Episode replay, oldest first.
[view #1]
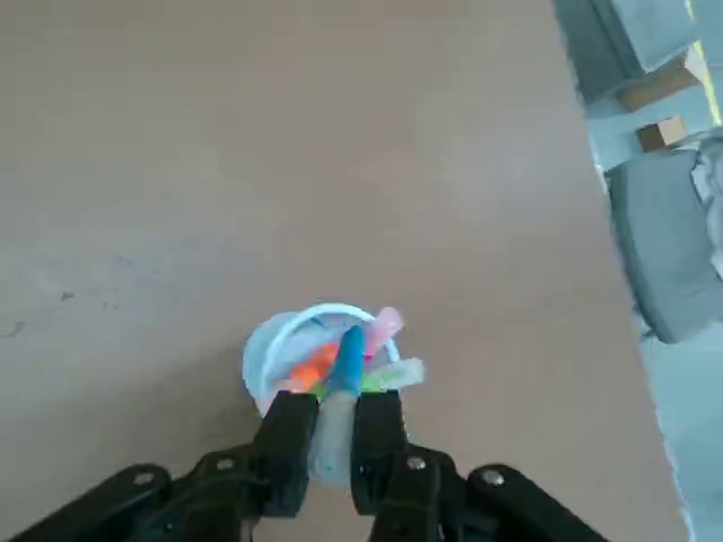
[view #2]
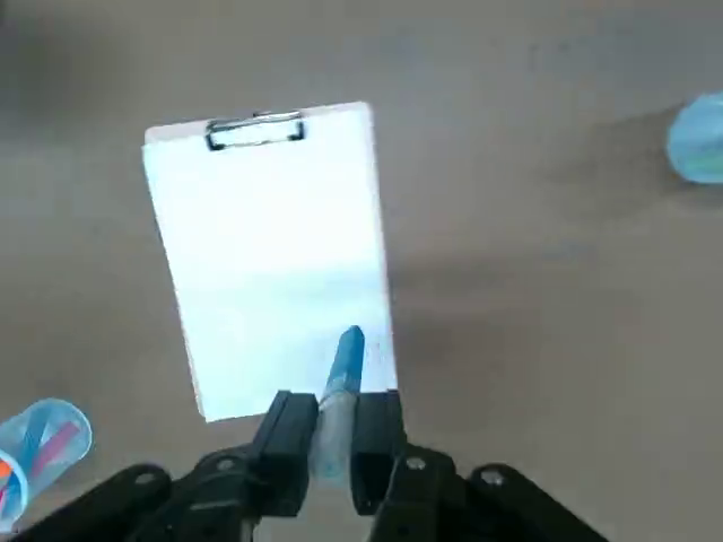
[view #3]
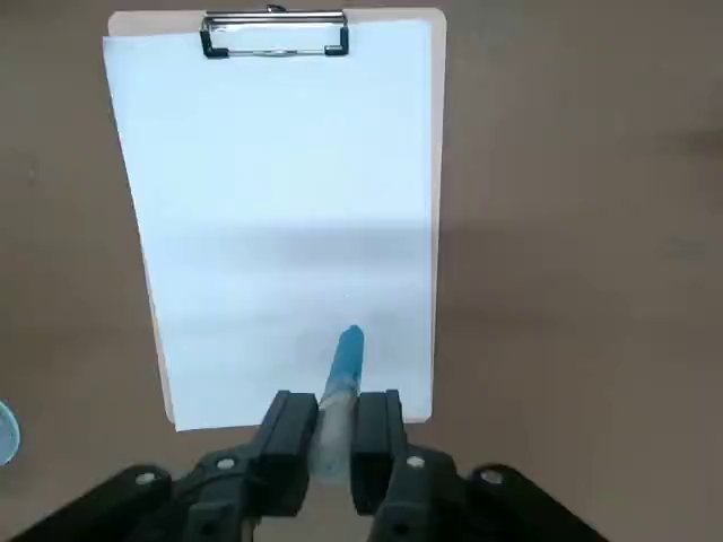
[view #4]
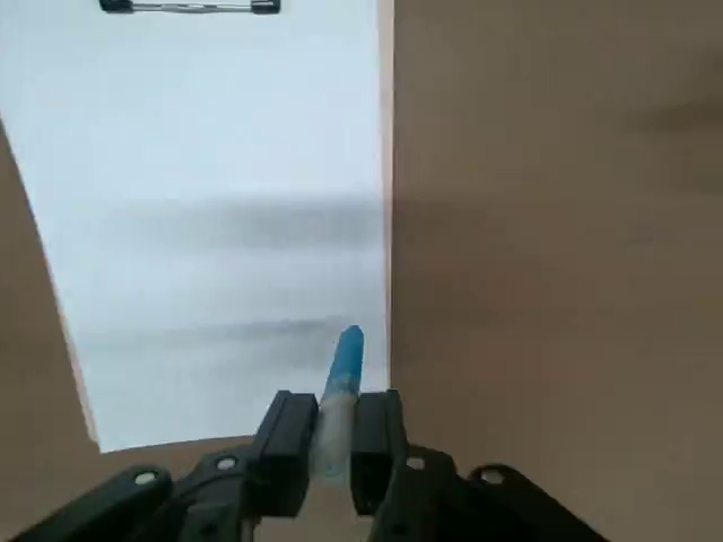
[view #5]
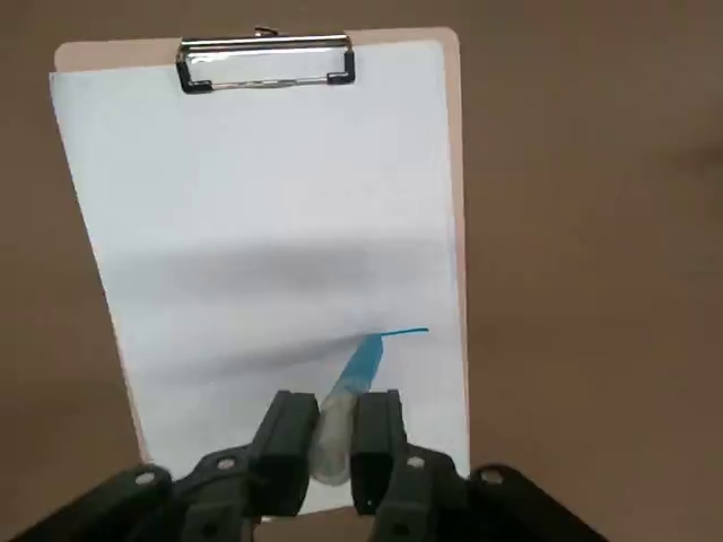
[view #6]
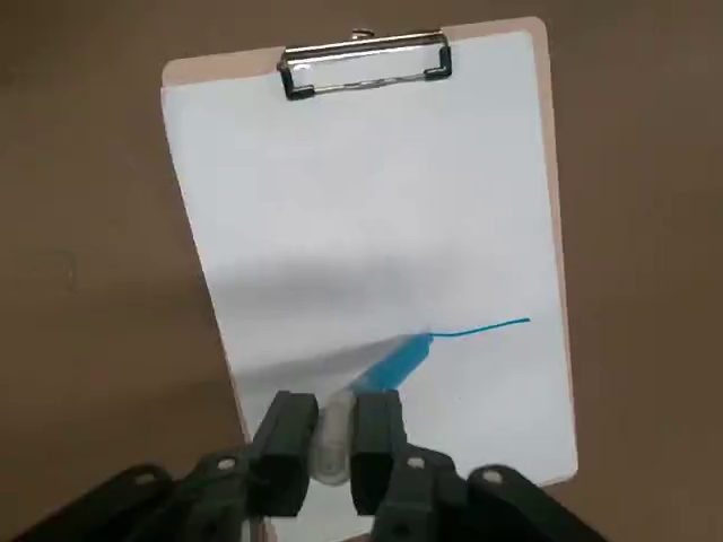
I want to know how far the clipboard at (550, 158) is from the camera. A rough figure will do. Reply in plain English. It's roughly 27 cm from the lens.
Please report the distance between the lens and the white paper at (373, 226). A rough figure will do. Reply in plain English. 26 cm.
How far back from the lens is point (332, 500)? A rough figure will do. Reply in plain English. Close to 29 cm.
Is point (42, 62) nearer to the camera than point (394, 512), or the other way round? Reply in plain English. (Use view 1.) Point (394, 512) is closest.
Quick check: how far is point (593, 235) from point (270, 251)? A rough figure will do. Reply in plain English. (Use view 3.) Best guess: 24 cm.
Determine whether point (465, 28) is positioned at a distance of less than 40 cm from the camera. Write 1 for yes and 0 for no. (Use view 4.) 1
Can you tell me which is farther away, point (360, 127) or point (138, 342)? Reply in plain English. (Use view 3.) Point (138, 342) is further.
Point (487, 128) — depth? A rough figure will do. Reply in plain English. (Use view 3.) 30 cm or so.
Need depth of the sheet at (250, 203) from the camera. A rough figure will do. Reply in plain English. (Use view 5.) The camera is 26 cm from the sheet at (250, 203).
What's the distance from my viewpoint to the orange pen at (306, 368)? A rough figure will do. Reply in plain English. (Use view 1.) 28 cm, roughly.
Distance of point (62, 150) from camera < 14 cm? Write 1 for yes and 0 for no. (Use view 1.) 0
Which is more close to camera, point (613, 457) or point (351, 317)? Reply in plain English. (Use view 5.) Point (351, 317) is closer.
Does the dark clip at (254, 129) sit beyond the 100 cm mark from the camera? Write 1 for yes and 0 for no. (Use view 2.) 0
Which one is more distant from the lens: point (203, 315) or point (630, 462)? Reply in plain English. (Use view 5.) Point (630, 462) is the farther one.
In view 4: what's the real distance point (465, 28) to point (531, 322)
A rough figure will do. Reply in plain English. ~20 cm
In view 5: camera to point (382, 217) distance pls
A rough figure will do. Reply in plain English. 27 cm from the camera.
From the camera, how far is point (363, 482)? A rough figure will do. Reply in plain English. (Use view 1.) Around 11 cm.
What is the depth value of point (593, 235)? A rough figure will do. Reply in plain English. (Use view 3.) I'd estimate 33 cm.
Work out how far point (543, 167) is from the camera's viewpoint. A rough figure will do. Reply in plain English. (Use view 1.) Somewhere near 49 cm.
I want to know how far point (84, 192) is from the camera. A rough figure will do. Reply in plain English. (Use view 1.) Depth: 30 cm.
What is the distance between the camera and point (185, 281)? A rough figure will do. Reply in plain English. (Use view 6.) 25 cm.
